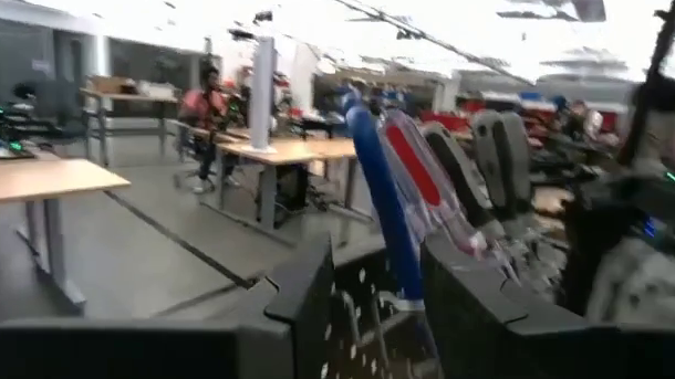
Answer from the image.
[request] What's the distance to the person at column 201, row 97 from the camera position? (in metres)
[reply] 3.730 m.
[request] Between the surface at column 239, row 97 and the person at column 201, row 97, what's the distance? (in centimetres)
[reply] 40.1 cm.
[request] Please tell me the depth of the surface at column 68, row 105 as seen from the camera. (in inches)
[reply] 173.5 in.
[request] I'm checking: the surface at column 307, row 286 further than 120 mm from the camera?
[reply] No.
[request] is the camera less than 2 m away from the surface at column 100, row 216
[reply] No.
